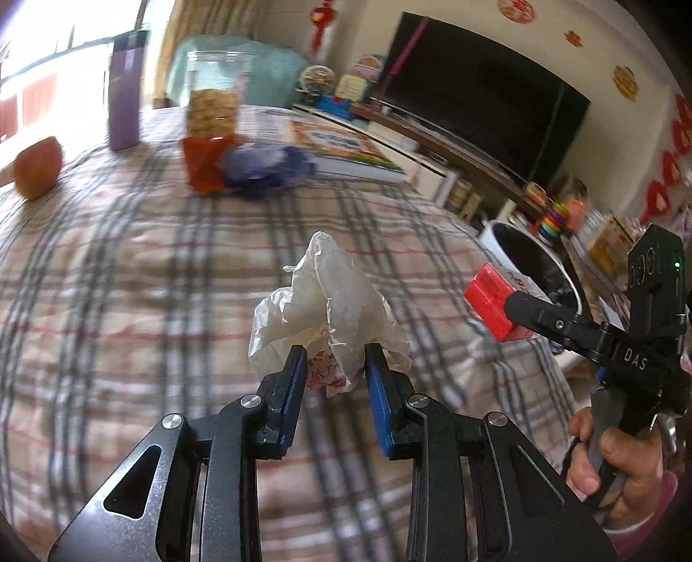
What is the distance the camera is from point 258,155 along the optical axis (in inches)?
8.62

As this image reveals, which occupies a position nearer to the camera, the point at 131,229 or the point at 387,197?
the point at 131,229

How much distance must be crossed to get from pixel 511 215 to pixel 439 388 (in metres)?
1.408

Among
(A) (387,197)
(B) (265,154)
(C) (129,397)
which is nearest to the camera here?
(C) (129,397)

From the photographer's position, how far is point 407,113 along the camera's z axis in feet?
4.398

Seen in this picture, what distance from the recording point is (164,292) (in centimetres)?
15.2

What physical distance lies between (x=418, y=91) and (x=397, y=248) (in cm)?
154.5

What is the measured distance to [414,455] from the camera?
0.064 metres

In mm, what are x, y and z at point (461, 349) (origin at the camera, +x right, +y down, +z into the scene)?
(100, 51, 187)

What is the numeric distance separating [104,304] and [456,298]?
290 mm

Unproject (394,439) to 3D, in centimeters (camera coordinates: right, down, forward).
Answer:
(1.8, 4.4, 6.6)

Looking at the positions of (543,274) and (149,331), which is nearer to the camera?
(149,331)

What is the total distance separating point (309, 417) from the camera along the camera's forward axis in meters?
0.131

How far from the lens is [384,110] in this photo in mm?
1357

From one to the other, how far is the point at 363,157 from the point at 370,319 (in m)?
0.323

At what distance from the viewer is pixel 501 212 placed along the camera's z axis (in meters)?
1.220

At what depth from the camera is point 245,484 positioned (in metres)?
0.045
